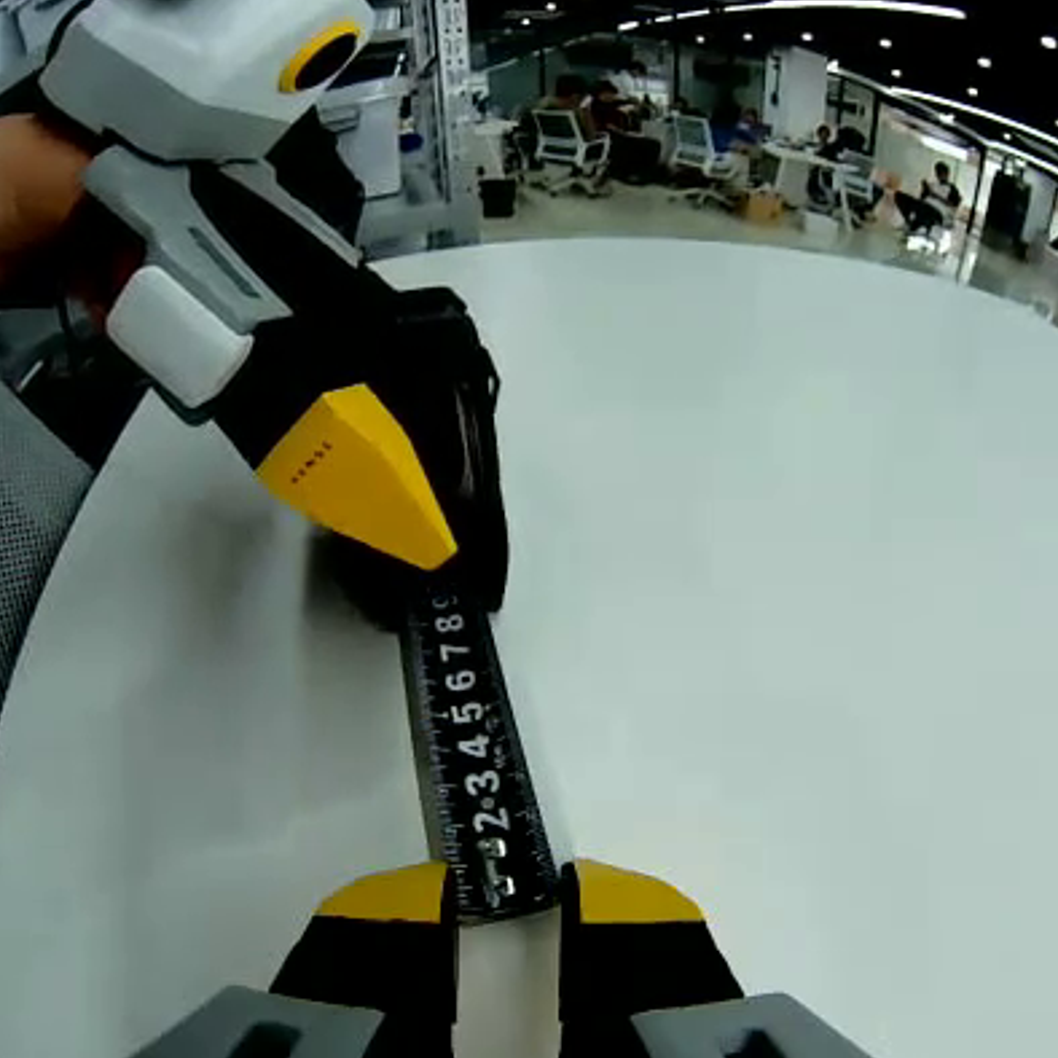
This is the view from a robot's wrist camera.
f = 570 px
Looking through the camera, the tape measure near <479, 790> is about 12.2 centimetres away.
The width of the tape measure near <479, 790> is 2.4 centimetres.
